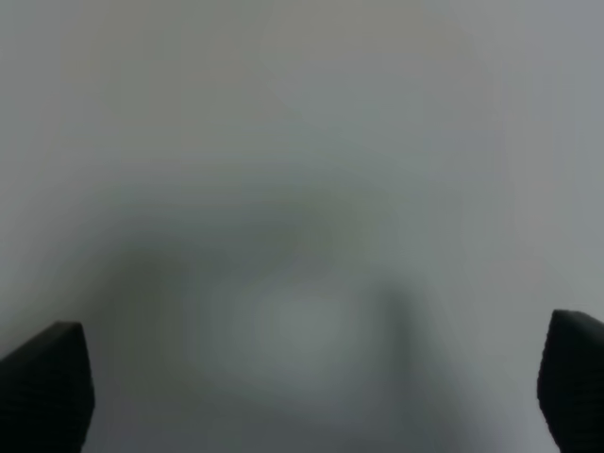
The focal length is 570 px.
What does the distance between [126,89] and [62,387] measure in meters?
0.107

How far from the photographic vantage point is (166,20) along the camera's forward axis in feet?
0.644

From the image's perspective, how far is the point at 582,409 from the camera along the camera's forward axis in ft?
0.353

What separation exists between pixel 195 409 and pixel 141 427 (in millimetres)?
13

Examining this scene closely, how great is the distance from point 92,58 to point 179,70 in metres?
0.029

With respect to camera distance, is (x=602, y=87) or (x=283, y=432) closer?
(x=283, y=432)

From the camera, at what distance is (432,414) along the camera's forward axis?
0.451ft

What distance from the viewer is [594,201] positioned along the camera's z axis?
165mm

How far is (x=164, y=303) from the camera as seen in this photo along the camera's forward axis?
0.149m

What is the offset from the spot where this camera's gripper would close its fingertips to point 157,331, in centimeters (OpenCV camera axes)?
(-4.1, -0.5, 2.6)

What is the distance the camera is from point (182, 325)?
0.146 metres

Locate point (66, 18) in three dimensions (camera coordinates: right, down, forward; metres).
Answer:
(-0.080, -0.073, 0.197)

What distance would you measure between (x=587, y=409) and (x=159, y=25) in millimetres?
169

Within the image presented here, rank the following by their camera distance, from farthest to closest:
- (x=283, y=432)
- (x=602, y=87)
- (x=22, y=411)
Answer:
(x=602, y=87) > (x=283, y=432) > (x=22, y=411)

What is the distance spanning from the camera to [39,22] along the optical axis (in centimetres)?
19.6

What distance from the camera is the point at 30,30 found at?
0.637 ft

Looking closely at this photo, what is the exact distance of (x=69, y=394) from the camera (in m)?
0.108

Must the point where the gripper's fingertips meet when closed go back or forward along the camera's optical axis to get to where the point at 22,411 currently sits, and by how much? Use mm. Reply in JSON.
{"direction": "back", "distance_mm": 29}

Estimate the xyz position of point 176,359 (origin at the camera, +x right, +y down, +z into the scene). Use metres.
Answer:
(-0.031, 0.032, 0.142)

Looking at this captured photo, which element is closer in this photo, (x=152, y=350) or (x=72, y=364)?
(x=72, y=364)

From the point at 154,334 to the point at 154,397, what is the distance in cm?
1.6

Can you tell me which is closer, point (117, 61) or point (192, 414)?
point (192, 414)

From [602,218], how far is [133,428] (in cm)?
13.7

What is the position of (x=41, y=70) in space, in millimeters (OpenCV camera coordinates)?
(-83, -52, 185)

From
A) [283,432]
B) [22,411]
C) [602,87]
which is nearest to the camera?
[22,411]

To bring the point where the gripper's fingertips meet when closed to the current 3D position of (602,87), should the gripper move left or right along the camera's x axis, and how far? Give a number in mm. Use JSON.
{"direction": "right", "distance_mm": 93}

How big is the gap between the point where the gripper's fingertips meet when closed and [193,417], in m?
0.037
